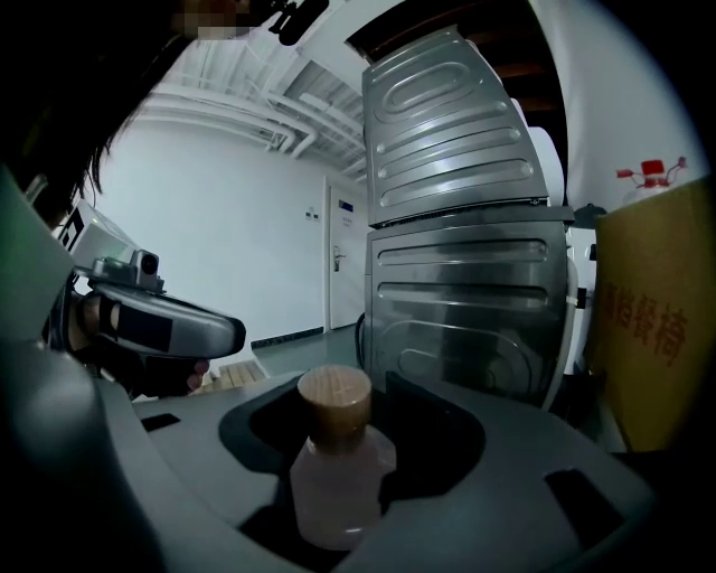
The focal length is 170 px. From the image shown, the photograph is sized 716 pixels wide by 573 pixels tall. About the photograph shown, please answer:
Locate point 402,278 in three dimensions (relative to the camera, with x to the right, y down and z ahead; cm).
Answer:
(12.3, -2.9, 44.1)

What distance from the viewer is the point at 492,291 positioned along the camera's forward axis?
29.3 centimetres

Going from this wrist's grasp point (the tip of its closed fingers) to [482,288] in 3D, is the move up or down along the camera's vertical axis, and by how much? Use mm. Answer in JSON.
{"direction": "up", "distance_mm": 55}

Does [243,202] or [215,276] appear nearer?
[215,276]

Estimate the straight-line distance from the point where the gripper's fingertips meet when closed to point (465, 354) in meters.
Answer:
0.353

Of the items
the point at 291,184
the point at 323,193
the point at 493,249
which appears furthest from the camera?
the point at 323,193

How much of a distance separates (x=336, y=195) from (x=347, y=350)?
6.570 feet

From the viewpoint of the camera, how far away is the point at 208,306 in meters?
1.227

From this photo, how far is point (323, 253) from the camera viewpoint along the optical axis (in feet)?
6.810

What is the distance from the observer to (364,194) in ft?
8.255

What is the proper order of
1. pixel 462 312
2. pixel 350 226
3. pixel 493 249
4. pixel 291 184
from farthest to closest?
pixel 350 226, pixel 291 184, pixel 462 312, pixel 493 249

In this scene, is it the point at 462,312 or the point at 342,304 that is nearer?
the point at 462,312

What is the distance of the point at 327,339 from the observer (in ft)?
6.240

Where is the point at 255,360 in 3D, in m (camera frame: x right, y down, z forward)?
(-0.955, 0.683, 1.390)

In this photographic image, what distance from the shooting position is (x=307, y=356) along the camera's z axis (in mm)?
1472

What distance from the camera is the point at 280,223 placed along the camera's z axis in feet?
5.467

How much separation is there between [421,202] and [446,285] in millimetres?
220

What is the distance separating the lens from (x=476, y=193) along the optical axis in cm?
29.3

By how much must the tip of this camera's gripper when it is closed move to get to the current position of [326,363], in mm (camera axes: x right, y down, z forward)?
(-253, 586, 1263)

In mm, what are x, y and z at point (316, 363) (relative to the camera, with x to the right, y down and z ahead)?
(-347, 638, 1359)

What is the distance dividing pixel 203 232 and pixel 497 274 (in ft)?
6.334

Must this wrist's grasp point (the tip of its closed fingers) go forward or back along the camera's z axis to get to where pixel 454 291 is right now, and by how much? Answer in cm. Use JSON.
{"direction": "forward", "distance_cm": 24.3}

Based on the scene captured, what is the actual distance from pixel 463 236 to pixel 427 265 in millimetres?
107

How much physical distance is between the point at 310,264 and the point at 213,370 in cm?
151.7

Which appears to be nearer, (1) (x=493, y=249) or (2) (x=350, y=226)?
(1) (x=493, y=249)

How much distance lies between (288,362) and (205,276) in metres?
1.066

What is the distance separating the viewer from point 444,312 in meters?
0.367
